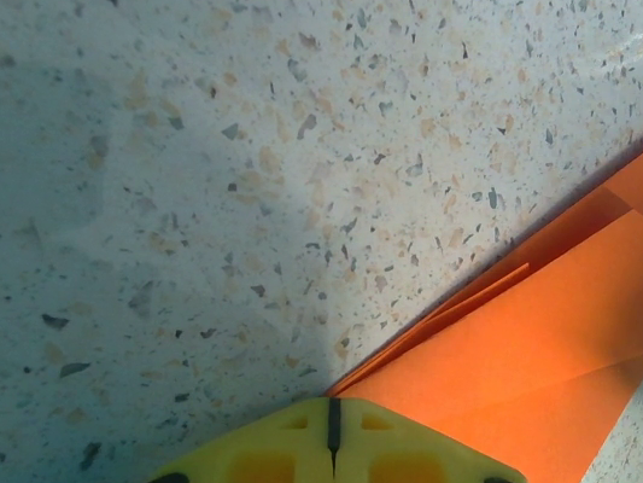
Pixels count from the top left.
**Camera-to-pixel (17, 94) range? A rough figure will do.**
6 cm.

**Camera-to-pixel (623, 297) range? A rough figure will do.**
14 cm.

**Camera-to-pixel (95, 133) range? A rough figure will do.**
6 cm.

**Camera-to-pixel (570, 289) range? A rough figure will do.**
13 cm.

